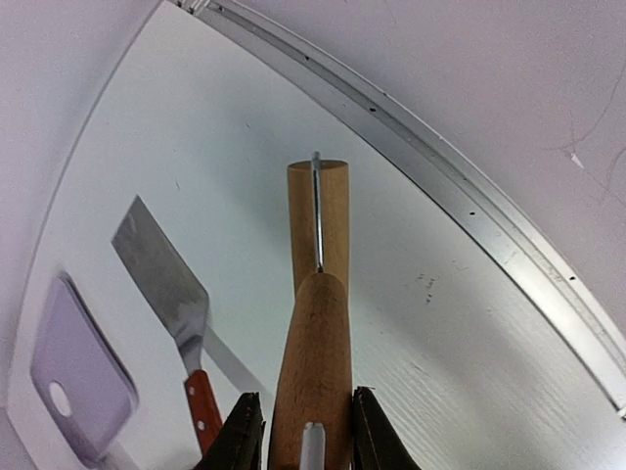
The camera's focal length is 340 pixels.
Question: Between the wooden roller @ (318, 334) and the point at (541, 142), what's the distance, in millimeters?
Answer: The 3D distance between the wooden roller @ (318, 334) and the point at (541, 142) comes to 209 mm.

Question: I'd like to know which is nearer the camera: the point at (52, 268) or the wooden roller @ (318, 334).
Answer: Of the point at (52, 268) and the wooden roller @ (318, 334), the camera is closer to the wooden roller @ (318, 334).

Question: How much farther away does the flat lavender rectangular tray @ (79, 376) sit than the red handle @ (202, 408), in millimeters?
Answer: The depth of the flat lavender rectangular tray @ (79, 376) minus the depth of the red handle @ (202, 408) comes out to 167 mm.

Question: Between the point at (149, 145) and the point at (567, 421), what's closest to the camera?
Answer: Comparing the point at (149, 145) with the point at (567, 421), the nearer to the camera is the point at (567, 421).

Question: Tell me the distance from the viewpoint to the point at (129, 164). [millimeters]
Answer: The camera sees the point at (129, 164) at a depth of 327 mm.

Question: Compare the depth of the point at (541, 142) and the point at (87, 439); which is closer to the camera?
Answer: Looking at the point at (541, 142) and the point at (87, 439), what sits nearer the lens is the point at (541, 142).

